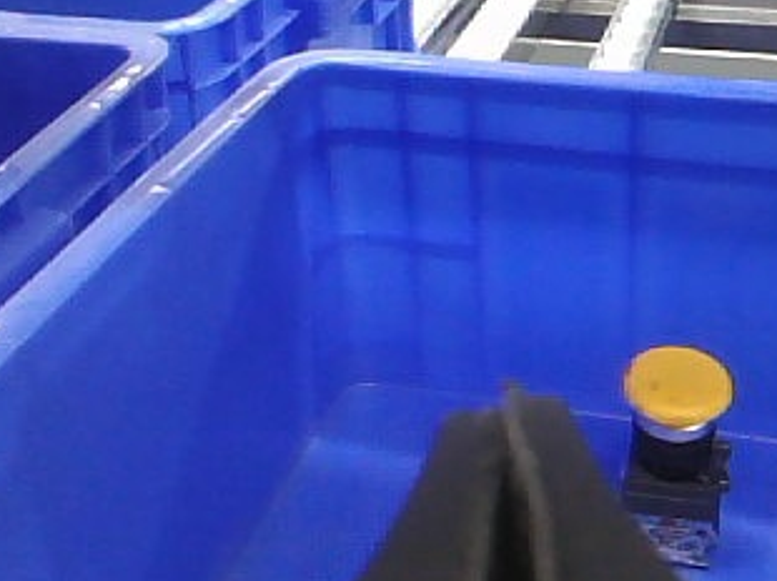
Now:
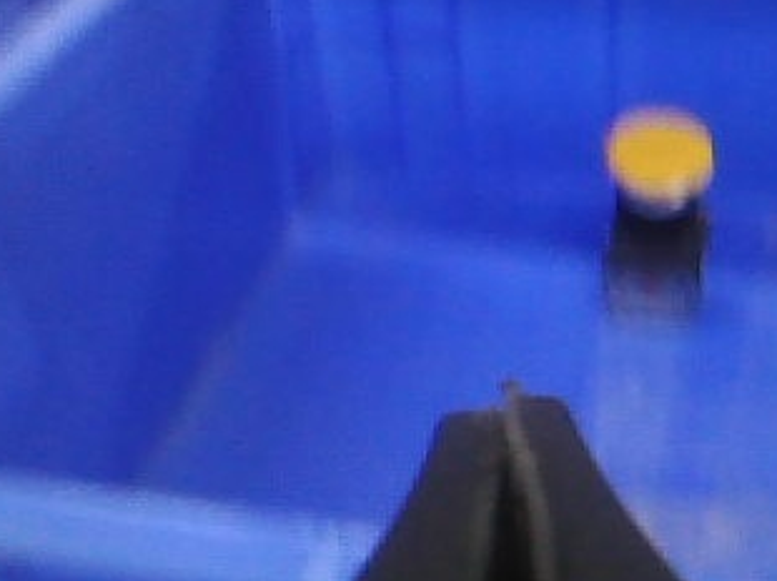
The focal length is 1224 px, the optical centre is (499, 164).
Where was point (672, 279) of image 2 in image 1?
[692, 523]
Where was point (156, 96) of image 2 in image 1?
[186, 313]
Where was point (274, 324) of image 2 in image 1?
[284, 540]
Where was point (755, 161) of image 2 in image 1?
[774, 390]
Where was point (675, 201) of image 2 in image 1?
[694, 436]
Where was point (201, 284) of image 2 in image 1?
[215, 499]
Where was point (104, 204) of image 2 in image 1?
[127, 423]
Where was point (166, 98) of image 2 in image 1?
[196, 315]
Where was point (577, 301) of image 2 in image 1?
hidden
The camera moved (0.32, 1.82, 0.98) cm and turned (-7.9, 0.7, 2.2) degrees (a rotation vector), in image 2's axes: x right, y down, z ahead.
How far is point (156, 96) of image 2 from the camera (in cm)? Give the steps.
Same point in image 1: (186, 313)
Lens distortion: small
With the camera's turn undone = (186, 313) rotated by (7.9, -0.7, -2.2) degrees = (175, 156)
Parallax in y = 156 - 96 = 60 px
Pixels from centre = 156 - 164 = -8 px
Depth = (focal length · move down - pixels from centre · move ahead) / parallax = (1224 · 1.82 - (-8) · 0.98) / 60 = (2227.68 - (-7.84)) / 60 = 2235.52 / 60 = 37.3 cm
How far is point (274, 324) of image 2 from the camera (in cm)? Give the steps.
Same point in image 1: (284, 540)
Lens distortion: small
With the camera's turn undone = (284, 540) rotated by (7.9, -0.7, -2.2) degrees = (287, 370)
Parallax in y = 370 - 324 = 46 px
Pixels from centre = 370 - 164 = 206 px
Depth = (focal length · move down - pixels from centre · move ahead) / parallax = (1224 · 1.82 - 206 · 0.98) / 46 = (2227.68 - 201.88) / 46 = 2025.8 / 46 = 44.0 cm
